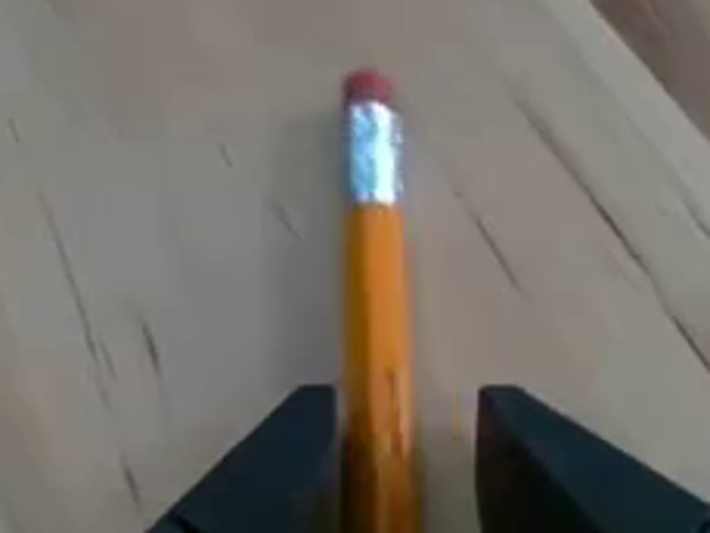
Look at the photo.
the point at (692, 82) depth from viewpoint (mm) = 116
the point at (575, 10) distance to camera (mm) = 120
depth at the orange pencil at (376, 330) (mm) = 101
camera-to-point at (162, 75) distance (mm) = 118
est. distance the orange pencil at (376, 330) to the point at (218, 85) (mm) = 37
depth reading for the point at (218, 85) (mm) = 118
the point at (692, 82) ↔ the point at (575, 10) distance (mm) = 16
